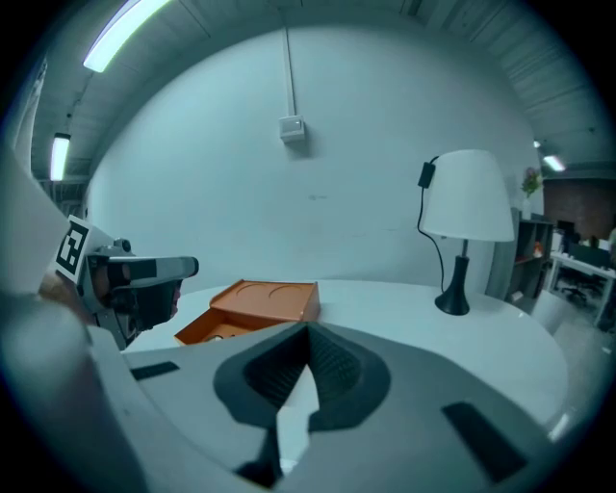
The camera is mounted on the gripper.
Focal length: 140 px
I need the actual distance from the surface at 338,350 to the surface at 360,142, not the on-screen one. 24.1in
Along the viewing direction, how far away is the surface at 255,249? 22.6in
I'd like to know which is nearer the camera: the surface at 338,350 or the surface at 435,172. The surface at 338,350
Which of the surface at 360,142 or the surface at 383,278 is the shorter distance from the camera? The surface at 360,142
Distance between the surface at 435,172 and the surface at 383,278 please 16.6in
